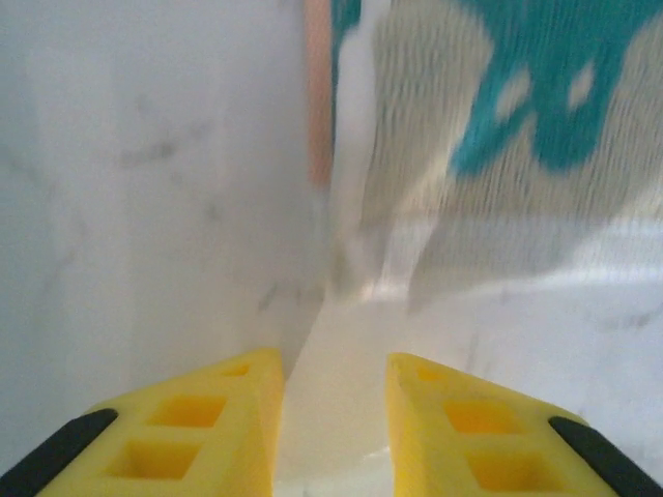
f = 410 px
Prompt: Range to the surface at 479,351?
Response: 10.2 cm.

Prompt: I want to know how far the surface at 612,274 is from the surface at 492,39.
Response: 6.9 cm.

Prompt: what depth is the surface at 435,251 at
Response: 9.8 cm.

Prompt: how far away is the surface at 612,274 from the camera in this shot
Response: 10.7 cm.

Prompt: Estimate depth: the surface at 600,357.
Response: 10.9 cm.

